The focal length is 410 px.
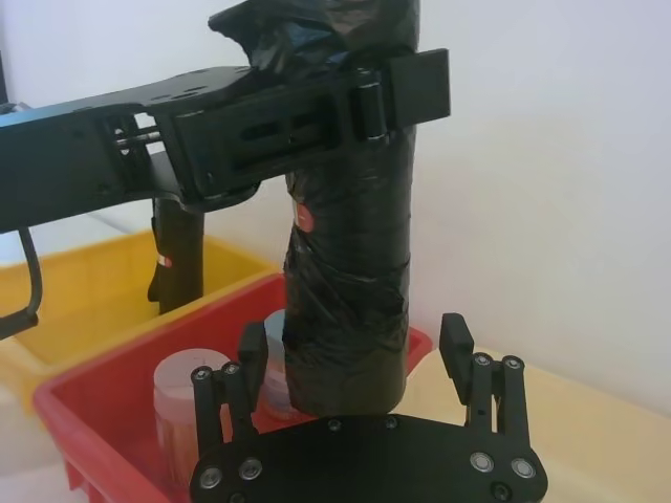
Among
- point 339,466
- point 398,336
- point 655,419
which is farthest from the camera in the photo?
point 655,419

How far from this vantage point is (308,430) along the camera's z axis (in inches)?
3.89

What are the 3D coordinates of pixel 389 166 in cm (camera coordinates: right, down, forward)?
(1.7, -2.7, 13.1)

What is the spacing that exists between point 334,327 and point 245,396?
0.047m

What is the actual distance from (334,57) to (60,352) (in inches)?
15.50

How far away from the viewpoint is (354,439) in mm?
96

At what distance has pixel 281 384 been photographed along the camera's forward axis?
321mm

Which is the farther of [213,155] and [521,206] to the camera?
[521,206]

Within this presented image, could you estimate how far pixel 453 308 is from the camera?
38.1 cm

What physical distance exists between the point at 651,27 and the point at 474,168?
13.3cm

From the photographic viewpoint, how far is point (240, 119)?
0.359 feet

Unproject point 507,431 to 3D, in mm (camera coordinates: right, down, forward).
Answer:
(45, 48, 109)

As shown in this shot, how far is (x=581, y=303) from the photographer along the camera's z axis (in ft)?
1.025

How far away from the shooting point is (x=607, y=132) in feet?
0.874

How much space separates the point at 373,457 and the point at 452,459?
0.057 ft

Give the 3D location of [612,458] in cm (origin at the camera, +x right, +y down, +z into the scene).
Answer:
(20.1, 15.1, 29.7)

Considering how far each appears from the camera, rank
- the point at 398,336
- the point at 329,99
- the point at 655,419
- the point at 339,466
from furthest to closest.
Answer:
1. the point at 655,419
2. the point at 398,336
3. the point at 329,99
4. the point at 339,466

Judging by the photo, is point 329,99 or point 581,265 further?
point 581,265

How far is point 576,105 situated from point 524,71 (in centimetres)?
4.2

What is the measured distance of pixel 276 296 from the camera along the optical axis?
42.8 centimetres

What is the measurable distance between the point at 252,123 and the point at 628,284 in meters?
0.296

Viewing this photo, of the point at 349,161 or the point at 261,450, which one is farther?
the point at 349,161

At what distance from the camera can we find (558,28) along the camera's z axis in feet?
0.867
